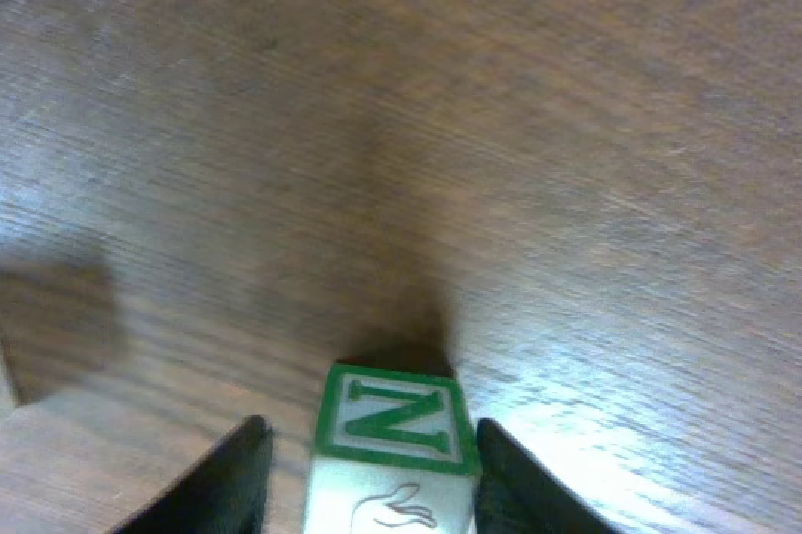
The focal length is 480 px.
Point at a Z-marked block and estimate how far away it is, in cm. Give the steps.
Pixel: (394, 466)
Opposite edges: (315, 447), (478, 468)
Size in the image = √((478 - 315)² + (468 - 447)²) = 164 px
Physical size ≈ 2.8 cm
Depth = focal length · physical size / size in the image = 480 · 2.8 / 164 = 8.2 cm
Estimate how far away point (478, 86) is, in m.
0.087
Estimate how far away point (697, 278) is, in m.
0.098
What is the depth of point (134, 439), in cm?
11.7
